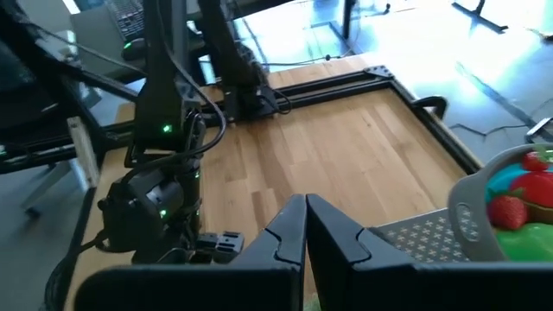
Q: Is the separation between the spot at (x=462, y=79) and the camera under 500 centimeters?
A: Yep.
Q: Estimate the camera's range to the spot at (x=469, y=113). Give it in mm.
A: 1875 millimeters.
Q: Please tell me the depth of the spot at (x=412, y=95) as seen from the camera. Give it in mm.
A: 673 millimeters.
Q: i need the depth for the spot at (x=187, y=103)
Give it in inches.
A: 12.6 inches.
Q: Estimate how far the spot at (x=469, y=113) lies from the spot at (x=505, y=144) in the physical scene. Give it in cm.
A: 31.3 centimeters.
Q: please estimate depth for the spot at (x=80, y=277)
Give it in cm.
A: 45.6 centimeters.
